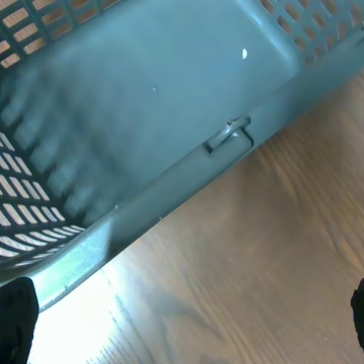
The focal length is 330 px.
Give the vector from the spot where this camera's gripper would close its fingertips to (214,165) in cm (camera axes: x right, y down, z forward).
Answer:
(1.3, -4.2, 5.5)

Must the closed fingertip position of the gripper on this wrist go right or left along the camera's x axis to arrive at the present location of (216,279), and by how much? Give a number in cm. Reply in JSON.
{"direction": "right", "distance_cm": 4.0}

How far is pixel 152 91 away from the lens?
44.7cm

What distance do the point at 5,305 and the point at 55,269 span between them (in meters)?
0.050

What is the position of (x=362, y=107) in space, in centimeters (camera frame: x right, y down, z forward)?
(26.2, -10.8, 46.5)

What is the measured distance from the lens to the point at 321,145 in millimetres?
450

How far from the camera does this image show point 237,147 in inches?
5.96

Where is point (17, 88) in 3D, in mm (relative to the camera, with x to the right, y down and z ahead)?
(-216, -123, 439)

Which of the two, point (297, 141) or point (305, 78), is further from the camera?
point (297, 141)

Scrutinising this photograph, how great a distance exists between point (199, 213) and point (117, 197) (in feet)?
0.348

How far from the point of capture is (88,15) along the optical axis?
448 millimetres

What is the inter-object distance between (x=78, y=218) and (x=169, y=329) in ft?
0.577

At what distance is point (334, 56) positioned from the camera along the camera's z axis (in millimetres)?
166

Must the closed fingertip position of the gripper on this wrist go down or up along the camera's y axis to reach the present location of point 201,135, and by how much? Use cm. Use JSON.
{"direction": "up", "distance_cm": 9.7}

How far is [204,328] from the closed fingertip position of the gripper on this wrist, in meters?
0.338

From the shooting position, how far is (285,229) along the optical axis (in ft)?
1.396

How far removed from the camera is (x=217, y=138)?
15.1 centimetres

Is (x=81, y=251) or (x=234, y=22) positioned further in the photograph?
(x=234, y=22)

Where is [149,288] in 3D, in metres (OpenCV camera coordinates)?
(-0.040, 0.131, 0.404)

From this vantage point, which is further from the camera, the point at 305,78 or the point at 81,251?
the point at 305,78

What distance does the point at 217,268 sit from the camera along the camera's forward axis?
41.2 centimetres

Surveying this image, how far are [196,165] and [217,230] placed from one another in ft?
0.927

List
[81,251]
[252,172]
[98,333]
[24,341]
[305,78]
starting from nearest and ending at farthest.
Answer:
1. [24,341]
2. [81,251]
3. [305,78]
4. [98,333]
5. [252,172]

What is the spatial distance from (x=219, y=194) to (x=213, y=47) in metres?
0.209

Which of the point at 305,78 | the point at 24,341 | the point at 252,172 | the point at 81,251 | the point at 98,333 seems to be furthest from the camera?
the point at 252,172

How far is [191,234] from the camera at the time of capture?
418 millimetres

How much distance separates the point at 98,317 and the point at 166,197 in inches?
12.13
